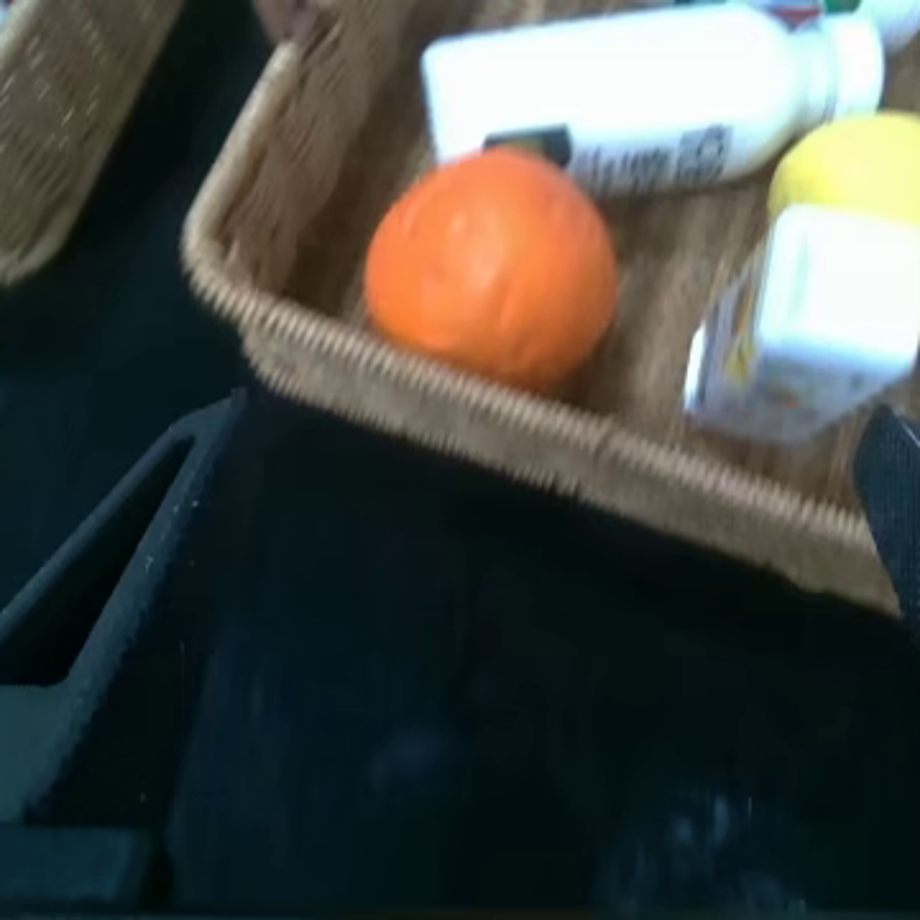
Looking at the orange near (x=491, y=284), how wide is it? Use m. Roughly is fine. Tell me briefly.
The orange near (x=491, y=284) measures 0.07 m across.
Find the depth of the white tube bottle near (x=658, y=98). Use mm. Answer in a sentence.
From the lens, the white tube bottle near (x=658, y=98) is about 262 mm away.
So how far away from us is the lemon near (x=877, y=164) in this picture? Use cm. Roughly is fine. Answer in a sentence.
From where the picture was taken, the lemon near (x=877, y=164) is about 25 cm away.
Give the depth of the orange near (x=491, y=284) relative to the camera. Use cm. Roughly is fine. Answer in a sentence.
In this image, the depth of the orange near (x=491, y=284) is roughly 23 cm.
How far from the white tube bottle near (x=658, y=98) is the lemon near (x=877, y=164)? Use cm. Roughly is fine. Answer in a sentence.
A string stretched from the lemon near (x=877, y=164) to the white tube bottle near (x=658, y=98) would measure 7 cm.
